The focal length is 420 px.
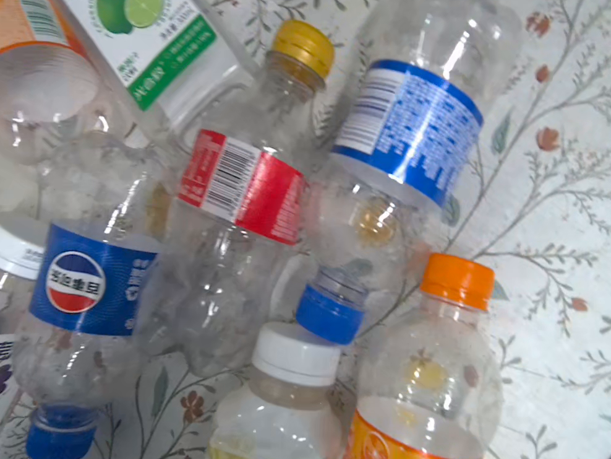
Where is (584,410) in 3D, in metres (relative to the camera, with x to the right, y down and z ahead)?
(0.135, 0.082, 0.183)

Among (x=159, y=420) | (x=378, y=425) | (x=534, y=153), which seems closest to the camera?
(x=378, y=425)

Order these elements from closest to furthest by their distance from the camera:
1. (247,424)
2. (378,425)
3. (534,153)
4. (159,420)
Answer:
(378,425) < (247,424) < (534,153) < (159,420)

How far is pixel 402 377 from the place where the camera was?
0.17 m

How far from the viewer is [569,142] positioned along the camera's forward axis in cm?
20.0

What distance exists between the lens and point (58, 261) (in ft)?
0.67

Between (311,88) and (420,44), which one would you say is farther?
(311,88)

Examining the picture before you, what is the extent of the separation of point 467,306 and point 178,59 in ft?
0.58

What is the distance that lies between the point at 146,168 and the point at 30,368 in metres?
0.10

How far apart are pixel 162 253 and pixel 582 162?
0.676 ft

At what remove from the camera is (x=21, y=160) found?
275 millimetres

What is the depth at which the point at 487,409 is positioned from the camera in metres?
0.17

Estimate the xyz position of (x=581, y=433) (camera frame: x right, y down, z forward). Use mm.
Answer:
(134, 92, 183)

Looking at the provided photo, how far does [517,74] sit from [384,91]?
0.298ft

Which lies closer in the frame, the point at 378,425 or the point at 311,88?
the point at 378,425

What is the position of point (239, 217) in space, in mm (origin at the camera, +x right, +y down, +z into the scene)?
(-27, -4, 182)

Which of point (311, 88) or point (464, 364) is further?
point (311, 88)

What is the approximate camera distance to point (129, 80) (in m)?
0.23

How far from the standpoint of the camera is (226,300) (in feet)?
0.61

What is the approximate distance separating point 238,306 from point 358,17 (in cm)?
16.4

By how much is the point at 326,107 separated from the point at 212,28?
2.67 inches

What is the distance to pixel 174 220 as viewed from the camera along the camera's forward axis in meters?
0.19

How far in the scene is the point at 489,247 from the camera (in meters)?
0.20
